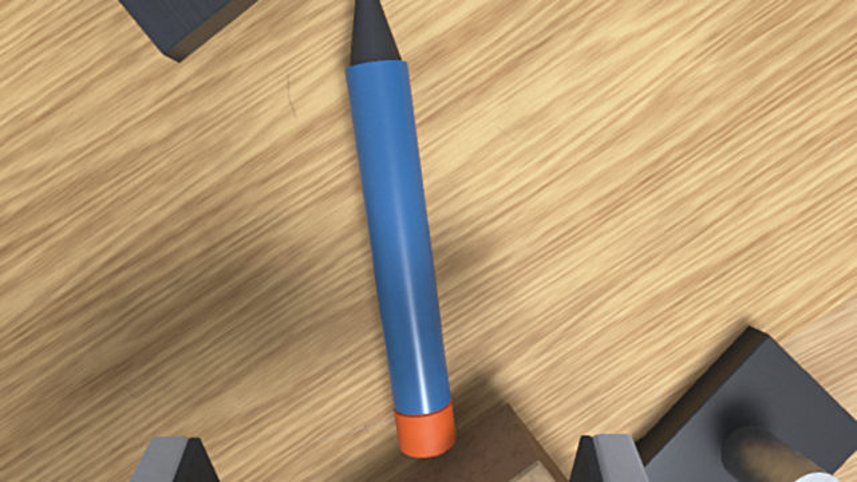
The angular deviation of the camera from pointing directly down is 9 deg.
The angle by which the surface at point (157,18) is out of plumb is 90 deg.
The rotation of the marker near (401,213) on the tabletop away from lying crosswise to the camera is 83 deg.
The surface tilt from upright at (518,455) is 0 deg.
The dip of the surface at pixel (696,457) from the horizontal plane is 0 deg.
